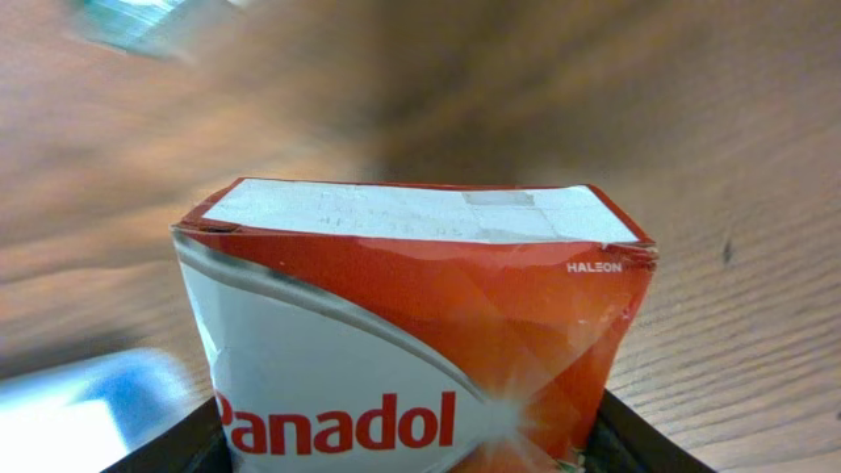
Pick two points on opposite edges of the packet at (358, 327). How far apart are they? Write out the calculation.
Physical span ≈ 6.2 cm
Endpoints: (198, 324), (623, 334)
Apparent span = sqrt((623 - 198)^2 + (334 - 324)^2) = 425 px
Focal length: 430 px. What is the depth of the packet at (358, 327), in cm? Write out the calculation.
Distance from the camera = focal length * physical span / apparent span = 430 * 6.2 / 425 = 6.3 cm
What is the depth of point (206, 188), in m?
0.164
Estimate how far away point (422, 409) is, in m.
0.062
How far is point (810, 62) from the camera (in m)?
0.133
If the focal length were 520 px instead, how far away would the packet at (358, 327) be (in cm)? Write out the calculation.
Distance from the camera = focal length * physical span / apparent span = 520 * 6.2 / 425 = 7.6 cm
